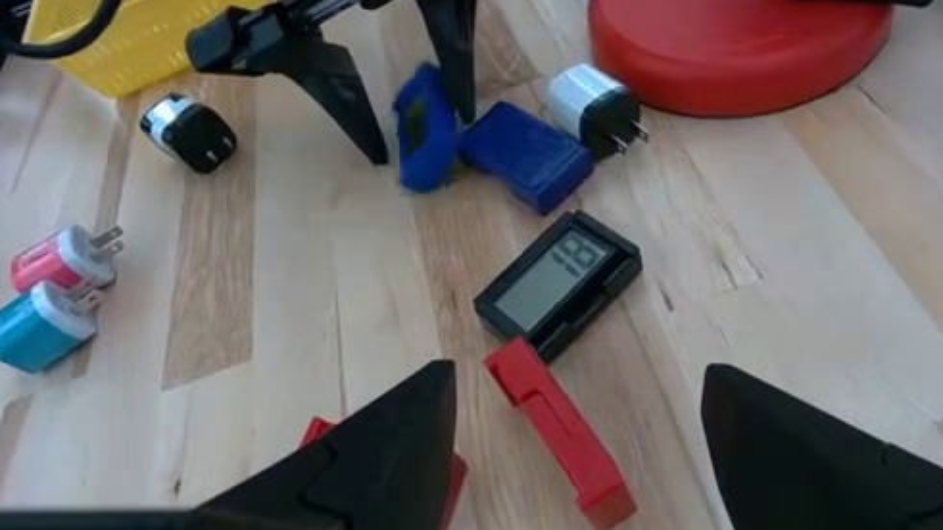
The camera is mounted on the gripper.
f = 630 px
If the image is revealed gradually from the bottom up, which of the red bar or the clock appears first?

the red bar

If this image loads line by line from the top down, which of the red bar or the clock appears on screen first?

the clock

